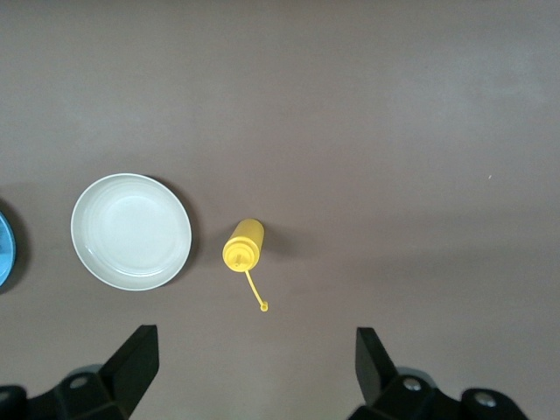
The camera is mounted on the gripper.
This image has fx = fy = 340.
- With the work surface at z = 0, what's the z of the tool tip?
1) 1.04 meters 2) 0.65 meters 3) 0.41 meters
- 3
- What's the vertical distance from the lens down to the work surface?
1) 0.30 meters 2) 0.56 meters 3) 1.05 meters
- 2
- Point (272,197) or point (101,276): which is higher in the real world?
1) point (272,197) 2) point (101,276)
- 2
